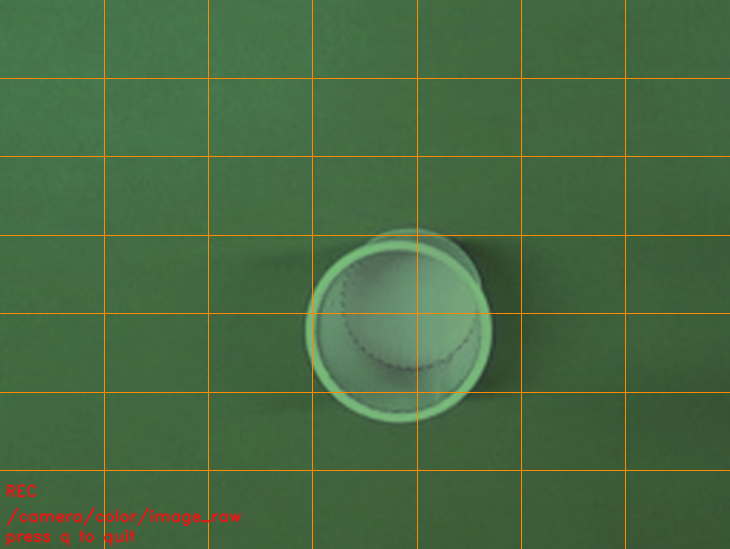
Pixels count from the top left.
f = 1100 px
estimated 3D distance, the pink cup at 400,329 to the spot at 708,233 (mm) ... 184
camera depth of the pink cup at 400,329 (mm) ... 625
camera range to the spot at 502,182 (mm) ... 617
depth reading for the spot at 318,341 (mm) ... 550
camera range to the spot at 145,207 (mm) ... 639
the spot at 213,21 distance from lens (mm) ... 621
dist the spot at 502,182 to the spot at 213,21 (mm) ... 182
